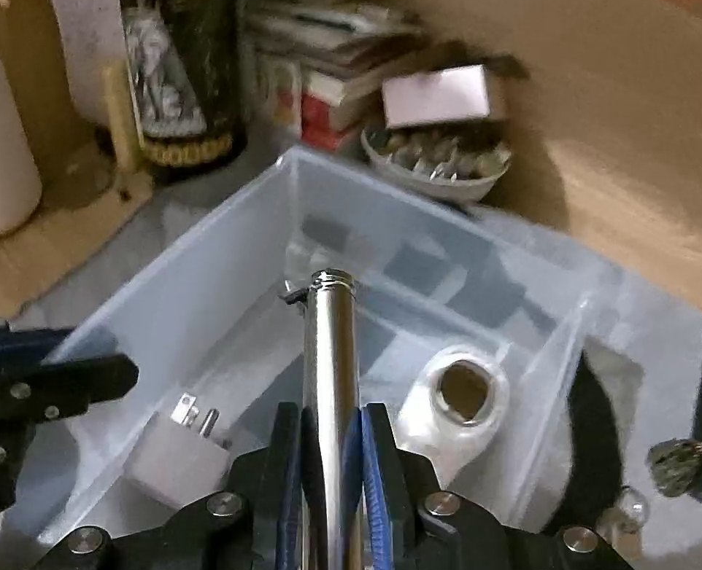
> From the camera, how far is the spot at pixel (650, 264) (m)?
I'd say 0.316 m.
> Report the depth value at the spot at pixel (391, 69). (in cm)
Somewhere near 29.0 cm.
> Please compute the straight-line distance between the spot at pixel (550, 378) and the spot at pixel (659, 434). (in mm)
Straight line: 125 mm.
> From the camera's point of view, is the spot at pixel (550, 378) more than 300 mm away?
no
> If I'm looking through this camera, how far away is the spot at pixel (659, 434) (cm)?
21.1 cm, roughly.
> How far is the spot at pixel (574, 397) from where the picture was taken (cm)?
22.6 cm.
